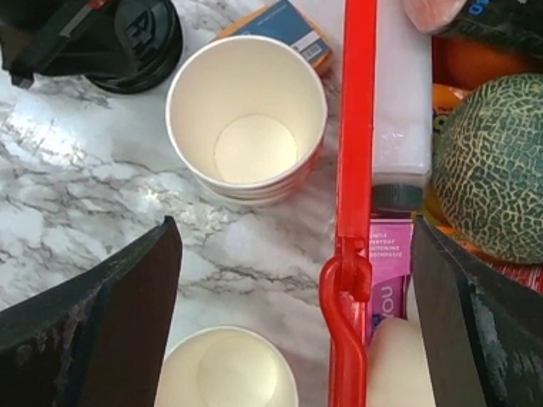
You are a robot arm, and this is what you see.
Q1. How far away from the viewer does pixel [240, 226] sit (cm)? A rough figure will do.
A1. 46 centimetres

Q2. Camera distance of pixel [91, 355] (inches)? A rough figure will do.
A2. 4 inches

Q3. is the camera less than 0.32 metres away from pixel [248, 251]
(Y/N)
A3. N

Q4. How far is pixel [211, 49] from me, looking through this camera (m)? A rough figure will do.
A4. 0.32 metres

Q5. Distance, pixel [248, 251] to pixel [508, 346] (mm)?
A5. 387 millimetres

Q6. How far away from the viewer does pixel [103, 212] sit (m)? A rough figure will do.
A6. 0.47 metres

